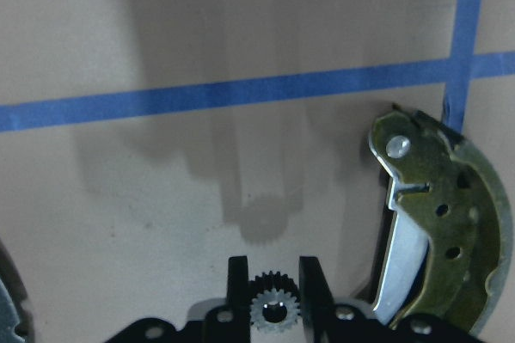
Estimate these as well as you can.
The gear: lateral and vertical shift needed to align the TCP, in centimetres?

Right 0.0cm; down 0.5cm

